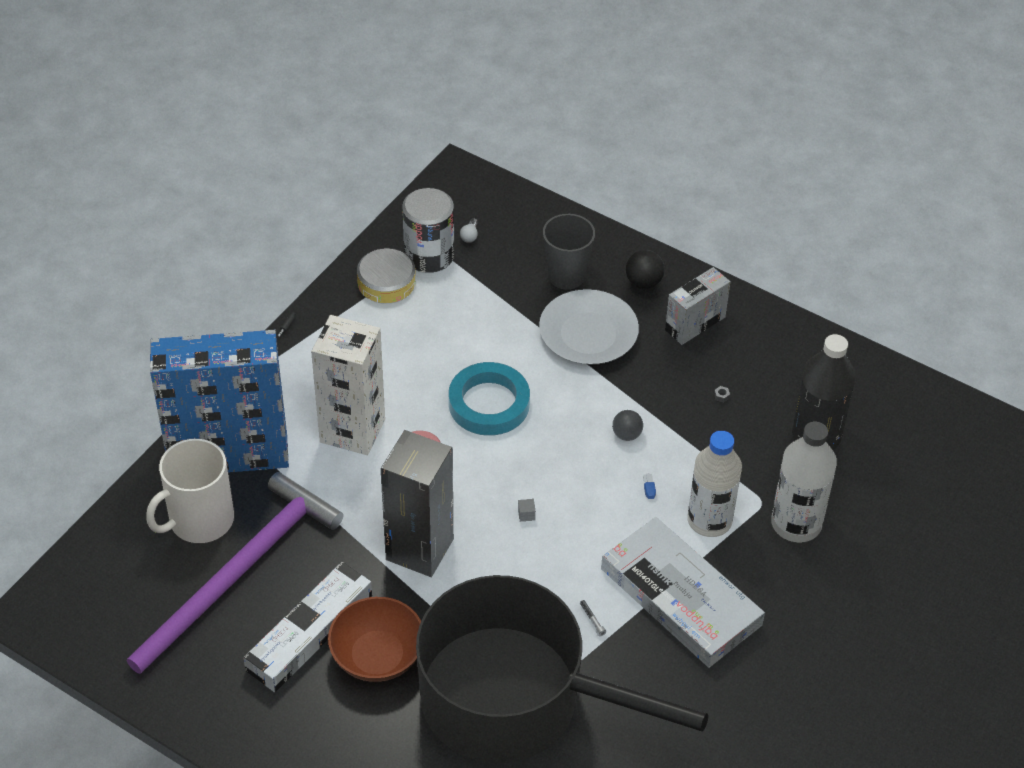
Now find how far the point at 101,302 is from the block located at 526,510. Measure in m.
Answer:
1.41
Which is farther out, the point at 101,302 or the plate located at 589,326?
Answer:
point at 101,302
Depth to the box located at 223,395, please. Measure in m.
Answer:
2.56
Please tell me the depth of the block located at 526,510 as seen from the camera. Measure in m.
Answer:
2.63
Find the distance between the point at 106,730 and the camera. Measure in m.
Answer:
3.16
Between the plate located at 589,326 and the point at 450,690, what's the distance (m)?
Answer:
0.64
